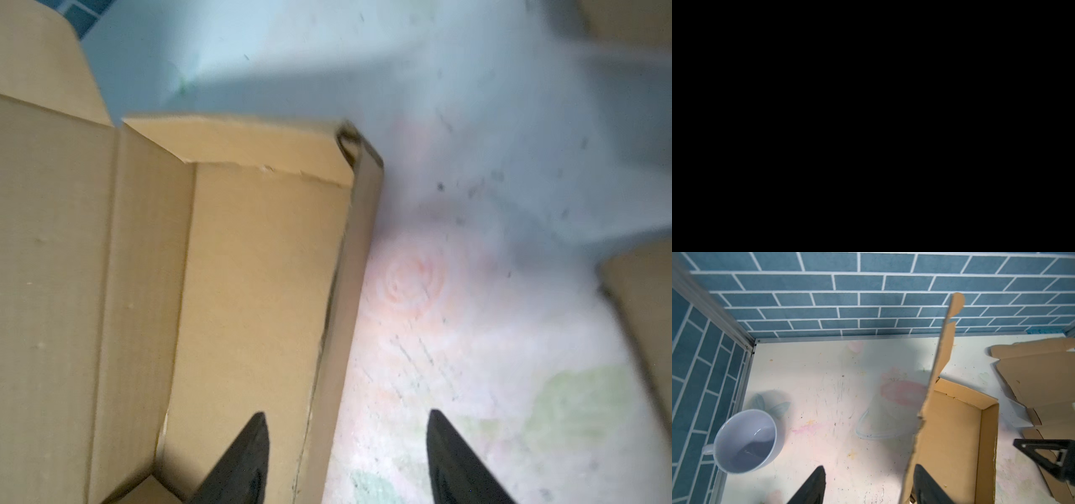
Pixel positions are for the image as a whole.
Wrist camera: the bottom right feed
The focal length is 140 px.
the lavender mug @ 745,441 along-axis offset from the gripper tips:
19 cm.
